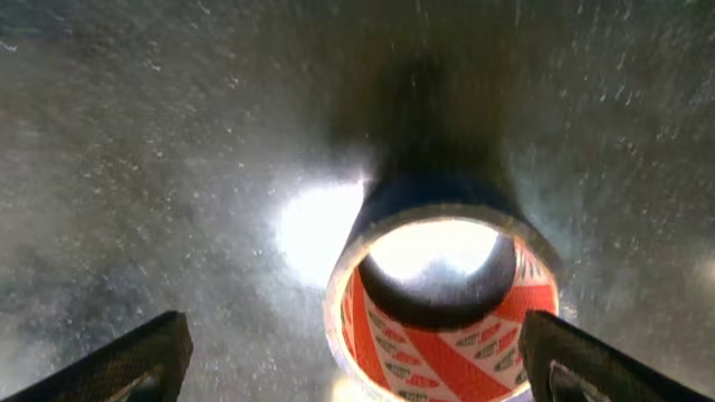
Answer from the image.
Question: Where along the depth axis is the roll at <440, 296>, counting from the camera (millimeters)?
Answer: 185 mm.

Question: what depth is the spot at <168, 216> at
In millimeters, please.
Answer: 196 mm.

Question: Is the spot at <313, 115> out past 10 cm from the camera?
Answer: Yes.

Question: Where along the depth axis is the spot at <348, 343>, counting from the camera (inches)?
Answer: 5.7 in.

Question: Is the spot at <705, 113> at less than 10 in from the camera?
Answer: Yes.

